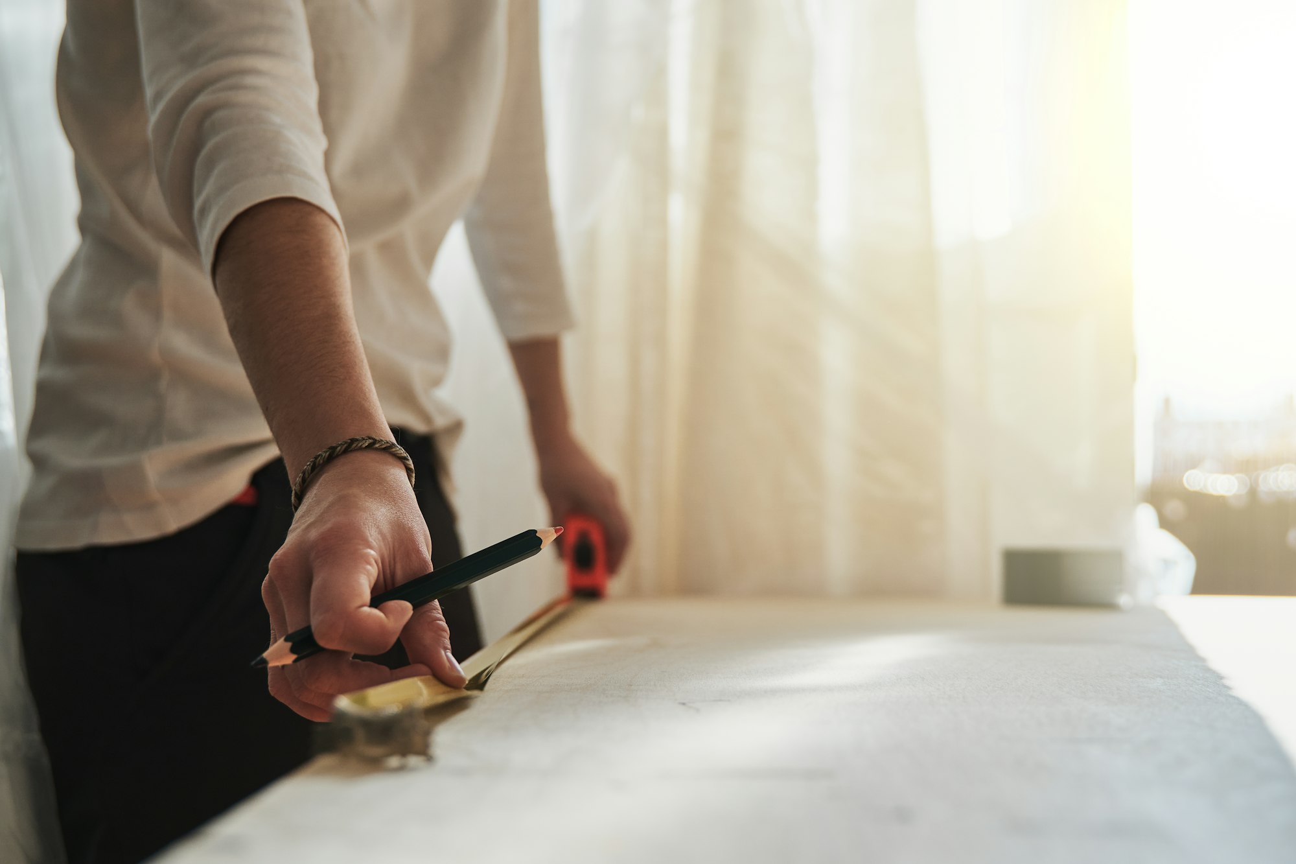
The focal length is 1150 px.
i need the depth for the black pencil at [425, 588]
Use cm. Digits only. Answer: 54.2
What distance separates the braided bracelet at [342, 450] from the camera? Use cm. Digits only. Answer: 57.3
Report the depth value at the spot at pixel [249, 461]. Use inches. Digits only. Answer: 32.2
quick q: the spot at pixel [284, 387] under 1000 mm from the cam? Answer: yes
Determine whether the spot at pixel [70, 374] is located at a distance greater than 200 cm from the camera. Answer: no
